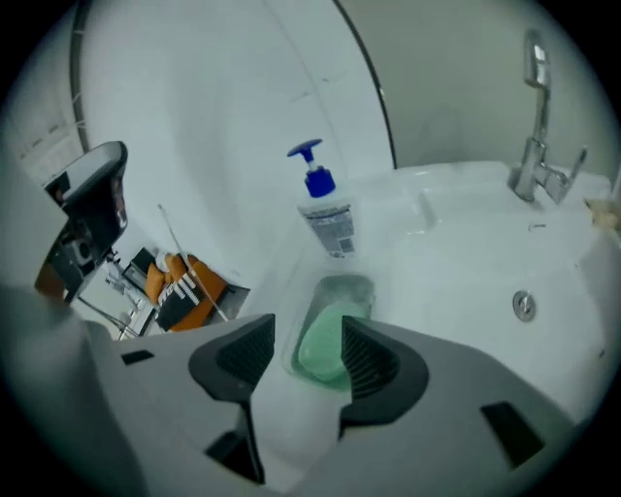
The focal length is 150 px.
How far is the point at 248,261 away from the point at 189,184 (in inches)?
19.94

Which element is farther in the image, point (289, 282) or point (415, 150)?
point (415, 150)

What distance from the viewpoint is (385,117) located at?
311 millimetres

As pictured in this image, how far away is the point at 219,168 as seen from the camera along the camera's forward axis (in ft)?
1.25

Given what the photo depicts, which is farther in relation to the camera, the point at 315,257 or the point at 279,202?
the point at 279,202

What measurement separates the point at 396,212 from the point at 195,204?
2.531 ft

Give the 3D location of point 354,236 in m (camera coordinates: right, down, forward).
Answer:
(0.057, -0.014, 0.181)

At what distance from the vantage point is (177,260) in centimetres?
115.6

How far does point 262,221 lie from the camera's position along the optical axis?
0.51 m

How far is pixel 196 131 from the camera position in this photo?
0.964 ft

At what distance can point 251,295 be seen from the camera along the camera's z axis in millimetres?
224

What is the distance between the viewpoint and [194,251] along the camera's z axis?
1.12 metres

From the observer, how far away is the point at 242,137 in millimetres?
290

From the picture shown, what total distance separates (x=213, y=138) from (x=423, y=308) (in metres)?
0.56

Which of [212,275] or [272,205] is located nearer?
[272,205]

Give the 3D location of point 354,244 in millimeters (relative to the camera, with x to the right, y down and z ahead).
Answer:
(59, -4, 189)

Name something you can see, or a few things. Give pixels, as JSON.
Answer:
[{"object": "grey-green soap dish", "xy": [343, 290]}, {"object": "chrome tap", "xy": [531, 155]}]

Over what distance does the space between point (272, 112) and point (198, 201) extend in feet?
1.72
